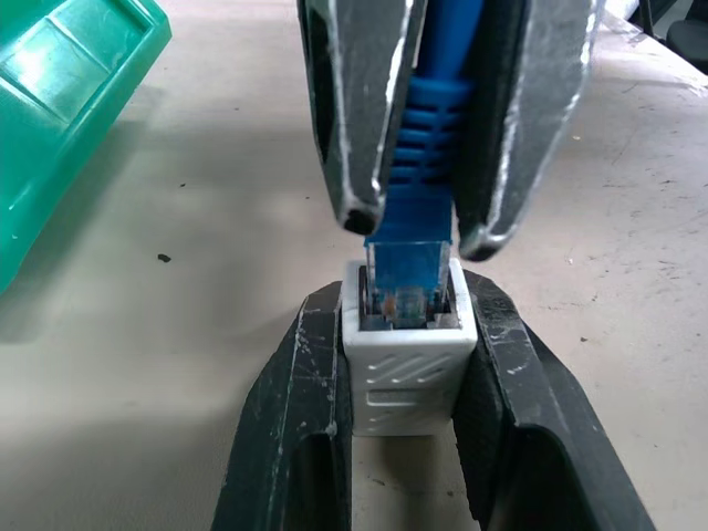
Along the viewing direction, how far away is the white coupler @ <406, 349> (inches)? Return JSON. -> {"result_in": 3}
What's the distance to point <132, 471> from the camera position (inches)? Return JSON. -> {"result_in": 3}
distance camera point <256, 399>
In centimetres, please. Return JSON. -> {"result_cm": 6}
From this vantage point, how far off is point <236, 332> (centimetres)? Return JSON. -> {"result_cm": 10}
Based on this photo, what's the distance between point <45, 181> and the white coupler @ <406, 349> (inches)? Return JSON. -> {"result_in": 4}
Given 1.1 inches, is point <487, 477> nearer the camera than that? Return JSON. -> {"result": false}
